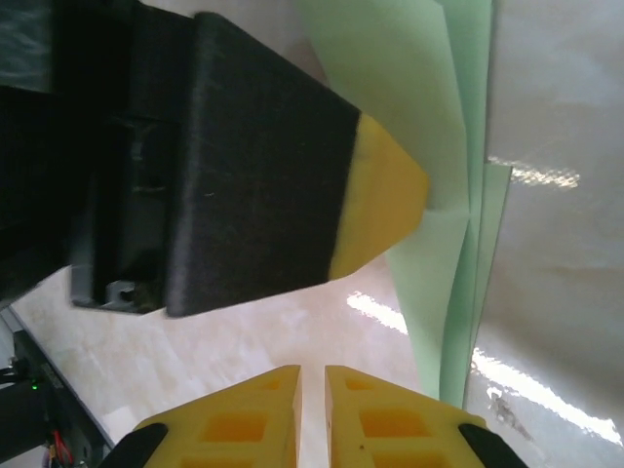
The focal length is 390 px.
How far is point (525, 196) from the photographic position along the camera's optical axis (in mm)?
98

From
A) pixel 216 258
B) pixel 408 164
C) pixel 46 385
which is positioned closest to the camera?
pixel 216 258

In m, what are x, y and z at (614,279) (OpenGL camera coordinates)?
(0.071, -0.010, -0.089)

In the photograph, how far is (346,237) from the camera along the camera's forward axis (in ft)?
0.26

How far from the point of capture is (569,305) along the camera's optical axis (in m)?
0.09

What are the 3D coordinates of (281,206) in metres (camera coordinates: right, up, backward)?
(-0.006, 0.006, -0.071)

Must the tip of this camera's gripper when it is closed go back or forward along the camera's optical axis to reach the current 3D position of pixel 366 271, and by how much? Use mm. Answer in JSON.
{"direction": "forward", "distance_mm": 37}

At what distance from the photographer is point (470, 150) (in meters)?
0.10

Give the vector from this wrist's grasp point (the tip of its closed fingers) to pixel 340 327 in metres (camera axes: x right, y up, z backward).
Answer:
(0.010, 0.003, -0.046)

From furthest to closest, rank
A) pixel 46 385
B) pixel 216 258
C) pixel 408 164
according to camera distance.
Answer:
pixel 46 385
pixel 408 164
pixel 216 258

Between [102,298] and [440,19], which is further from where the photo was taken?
[440,19]

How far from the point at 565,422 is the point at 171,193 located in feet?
0.36

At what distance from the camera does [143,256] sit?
0.08 m

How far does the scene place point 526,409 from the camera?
0.10 meters

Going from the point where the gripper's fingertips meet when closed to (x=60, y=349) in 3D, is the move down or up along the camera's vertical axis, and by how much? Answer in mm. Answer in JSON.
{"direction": "down", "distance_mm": 63}

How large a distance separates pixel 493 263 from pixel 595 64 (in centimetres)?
5.2

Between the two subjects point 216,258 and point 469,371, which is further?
point 469,371

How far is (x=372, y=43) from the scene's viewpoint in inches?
4.70

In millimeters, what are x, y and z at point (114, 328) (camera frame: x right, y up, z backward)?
(-134, -61, -258)

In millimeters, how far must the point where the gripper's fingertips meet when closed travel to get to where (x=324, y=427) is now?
68

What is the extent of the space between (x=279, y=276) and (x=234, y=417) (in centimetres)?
2.8

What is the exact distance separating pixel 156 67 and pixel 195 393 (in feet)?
0.60

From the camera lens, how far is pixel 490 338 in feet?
0.35

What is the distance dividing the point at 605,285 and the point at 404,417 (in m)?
0.06

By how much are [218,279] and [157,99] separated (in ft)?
0.11

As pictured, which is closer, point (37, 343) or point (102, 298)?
point (102, 298)

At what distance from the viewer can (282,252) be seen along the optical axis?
74 mm
